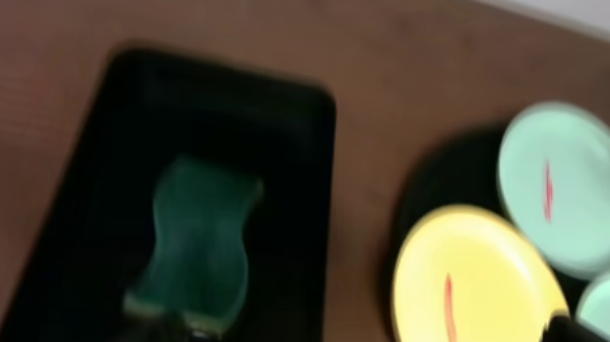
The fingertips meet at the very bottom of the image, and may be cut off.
distance from fingertips to the sponge seen at column 194, row 239	0.250 m
